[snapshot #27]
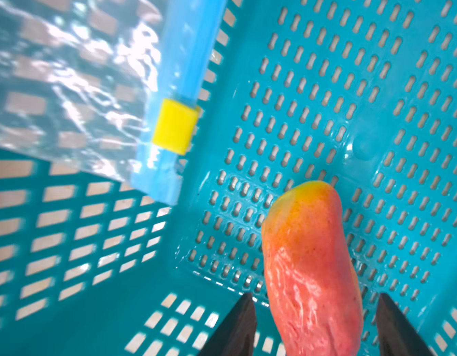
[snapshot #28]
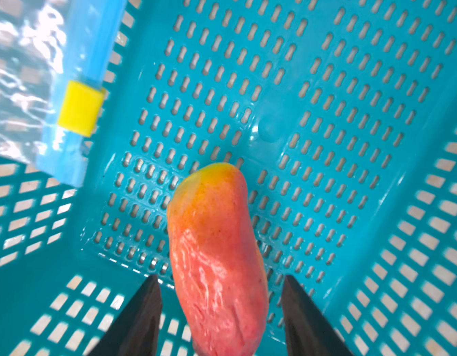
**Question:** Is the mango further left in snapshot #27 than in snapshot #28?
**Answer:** no

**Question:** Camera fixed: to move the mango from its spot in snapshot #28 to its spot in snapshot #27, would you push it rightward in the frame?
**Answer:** yes

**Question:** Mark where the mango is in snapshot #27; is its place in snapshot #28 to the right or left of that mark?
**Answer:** left

